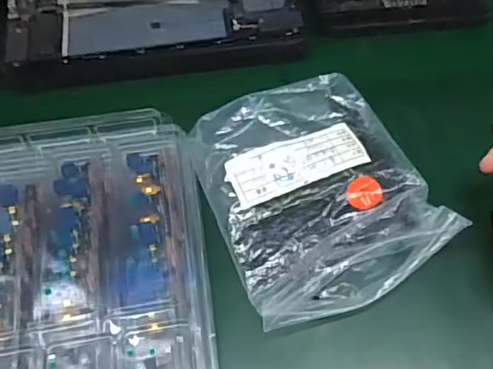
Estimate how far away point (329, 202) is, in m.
0.339
